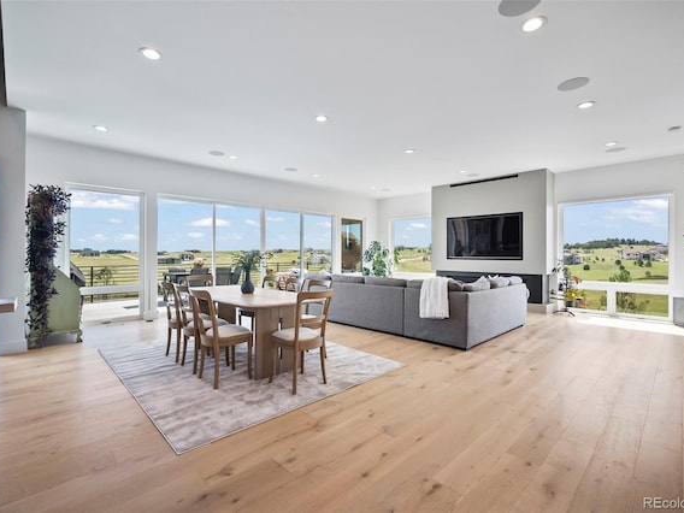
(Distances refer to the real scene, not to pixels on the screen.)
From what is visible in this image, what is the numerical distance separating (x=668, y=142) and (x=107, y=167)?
8.68m

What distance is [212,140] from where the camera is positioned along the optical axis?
4941mm

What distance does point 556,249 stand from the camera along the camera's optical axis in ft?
23.5

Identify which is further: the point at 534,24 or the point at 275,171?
the point at 275,171

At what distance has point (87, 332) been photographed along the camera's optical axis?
4.96 m

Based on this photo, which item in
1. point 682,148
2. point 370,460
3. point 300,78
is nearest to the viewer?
point 370,460

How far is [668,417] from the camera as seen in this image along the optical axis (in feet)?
8.34

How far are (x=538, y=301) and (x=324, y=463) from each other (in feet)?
20.9

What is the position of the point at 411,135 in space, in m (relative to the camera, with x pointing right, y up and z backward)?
(0.97, 1.70, -4.79)

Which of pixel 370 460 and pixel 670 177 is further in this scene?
pixel 670 177

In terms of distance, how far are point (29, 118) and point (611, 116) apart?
23.4ft

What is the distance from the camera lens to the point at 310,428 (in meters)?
2.32

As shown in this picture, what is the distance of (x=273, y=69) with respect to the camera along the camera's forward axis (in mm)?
3011

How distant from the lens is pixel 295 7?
7.35 ft

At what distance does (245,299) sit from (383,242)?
24.2ft

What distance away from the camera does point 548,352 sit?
4.15 meters

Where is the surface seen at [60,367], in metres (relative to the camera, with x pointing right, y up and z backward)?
(-2.94, -1.16, -3.49)

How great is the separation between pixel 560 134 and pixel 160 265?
21.9ft

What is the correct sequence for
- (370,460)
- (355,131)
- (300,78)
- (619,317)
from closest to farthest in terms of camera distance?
1. (370,460)
2. (300,78)
3. (355,131)
4. (619,317)

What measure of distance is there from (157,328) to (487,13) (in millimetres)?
5628

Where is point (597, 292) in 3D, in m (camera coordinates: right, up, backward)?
(4.98, -0.69, -6.72)

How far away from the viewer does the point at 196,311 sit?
10.3 feet

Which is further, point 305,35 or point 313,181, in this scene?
point 313,181
